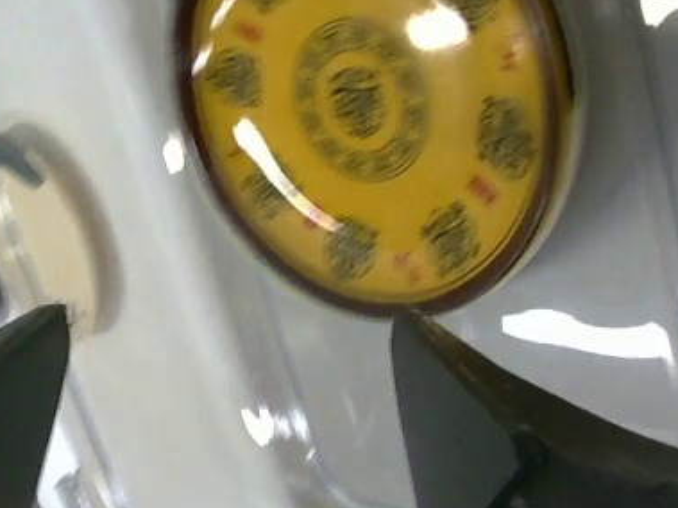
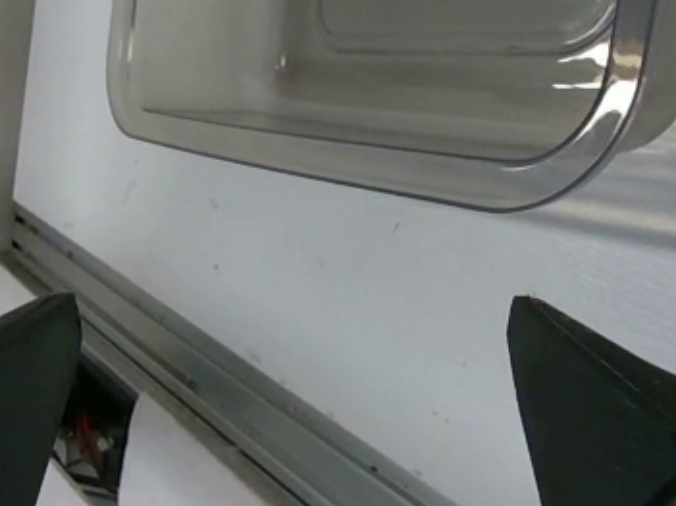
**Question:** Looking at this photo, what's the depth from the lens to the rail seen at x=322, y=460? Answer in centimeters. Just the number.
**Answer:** 40.3

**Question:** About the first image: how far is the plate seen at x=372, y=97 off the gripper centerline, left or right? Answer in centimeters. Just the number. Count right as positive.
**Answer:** 4.4

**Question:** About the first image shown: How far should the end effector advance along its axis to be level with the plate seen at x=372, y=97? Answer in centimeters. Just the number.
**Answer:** 9.9

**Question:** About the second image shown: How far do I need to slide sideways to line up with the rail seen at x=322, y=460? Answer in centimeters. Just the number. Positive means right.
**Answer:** 0.7

